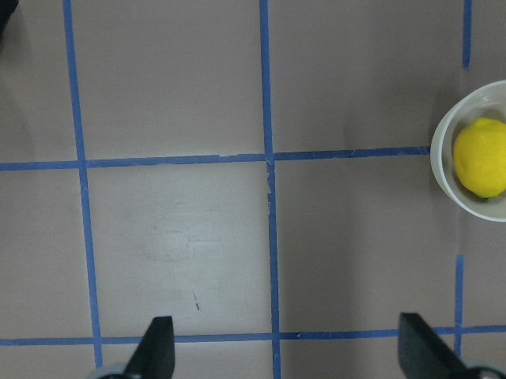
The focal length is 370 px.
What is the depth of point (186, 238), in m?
0.476
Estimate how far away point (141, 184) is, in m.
0.469
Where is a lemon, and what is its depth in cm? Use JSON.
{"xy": [480, 144], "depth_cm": 39.9}
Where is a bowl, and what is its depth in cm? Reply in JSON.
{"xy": [485, 102], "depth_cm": 43.9}
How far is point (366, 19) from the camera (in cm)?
44.1
